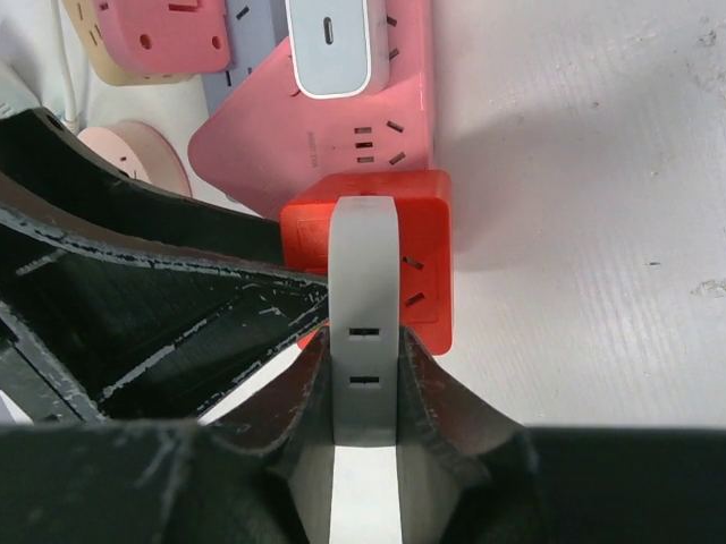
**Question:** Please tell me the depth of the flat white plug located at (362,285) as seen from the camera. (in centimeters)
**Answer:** Estimated at 12.5 cm.

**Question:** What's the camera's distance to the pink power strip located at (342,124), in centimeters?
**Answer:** The depth is 21.2 cm.

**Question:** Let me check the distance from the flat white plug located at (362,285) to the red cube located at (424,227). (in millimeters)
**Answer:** Close to 54 mm.

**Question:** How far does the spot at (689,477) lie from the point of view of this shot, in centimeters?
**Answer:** The depth is 2.9 cm.

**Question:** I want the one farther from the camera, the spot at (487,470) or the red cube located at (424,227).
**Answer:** My answer is the red cube located at (424,227).

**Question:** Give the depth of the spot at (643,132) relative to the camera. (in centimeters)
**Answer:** I'd estimate 19.0 cm.

